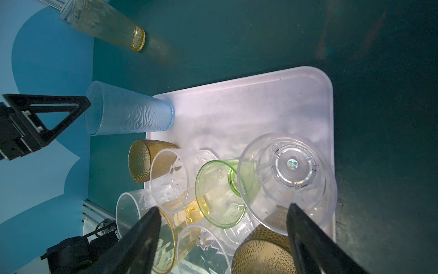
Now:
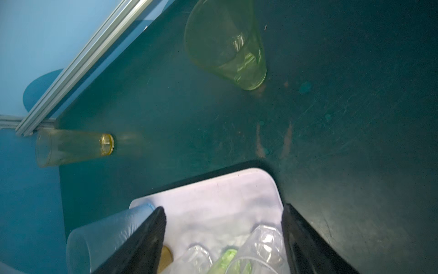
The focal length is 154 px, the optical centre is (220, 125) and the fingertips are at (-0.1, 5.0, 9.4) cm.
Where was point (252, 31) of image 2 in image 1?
out of view
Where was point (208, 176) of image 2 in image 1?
[240, 76]
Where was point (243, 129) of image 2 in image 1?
[304, 22]
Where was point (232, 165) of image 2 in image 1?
[276, 67]
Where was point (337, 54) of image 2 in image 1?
out of view
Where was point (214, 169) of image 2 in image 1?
[250, 72]
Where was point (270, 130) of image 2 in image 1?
[346, 21]
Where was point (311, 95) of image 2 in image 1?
out of view
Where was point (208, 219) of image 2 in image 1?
[227, 126]
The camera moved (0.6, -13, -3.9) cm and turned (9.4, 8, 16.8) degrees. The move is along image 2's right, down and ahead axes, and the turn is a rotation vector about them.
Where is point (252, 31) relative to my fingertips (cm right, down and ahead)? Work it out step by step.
Same point in image 1: out of view, so can't triangulate
Estimated depth: about 17.5 cm
Right of the camera: about 3.6 cm
Down from the camera: about -10.1 cm
Offset = (right, down, depth) - fingertips = (3.6, -10.1, 17.5) - (-0.1, 5.0, 9.4) = (3.7, -15.1, 8.1) cm
Between the fingers? no
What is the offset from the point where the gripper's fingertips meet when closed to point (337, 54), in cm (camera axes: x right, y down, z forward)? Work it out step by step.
Same point in image 1: out of view, so can't triangulate
Estimated depth: about 23.0 cm
Right of the camera: about 17.7 cm
Down from the camera: about -9.9 cm
Offset = (right, down, depth) - fingertips = (17.7, -9.9, 23.0) - (-0.1, 5.0, 9.4) = (17.8, -14.9, 13.6) cm
Between the fingers? no
